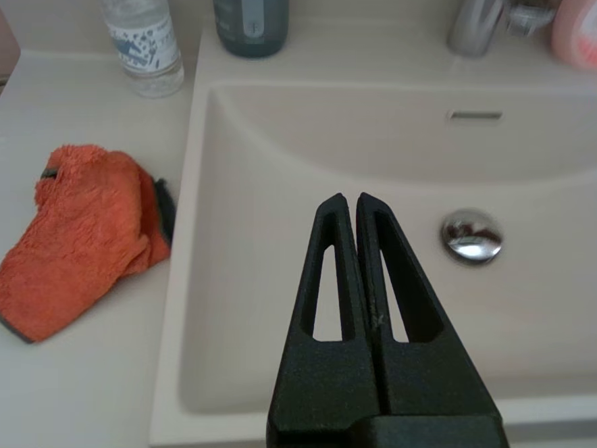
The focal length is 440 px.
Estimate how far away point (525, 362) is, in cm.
42.1
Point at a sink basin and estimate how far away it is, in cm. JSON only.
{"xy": [407, 154], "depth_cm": 51.1}
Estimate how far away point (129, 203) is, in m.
0.354
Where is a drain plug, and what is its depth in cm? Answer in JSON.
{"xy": [471, 234], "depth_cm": 50.0}
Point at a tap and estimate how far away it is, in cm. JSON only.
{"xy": [477, 15], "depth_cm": 46.6}
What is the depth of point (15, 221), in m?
0.397
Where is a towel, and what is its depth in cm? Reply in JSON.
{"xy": [83, 240], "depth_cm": 33.7}
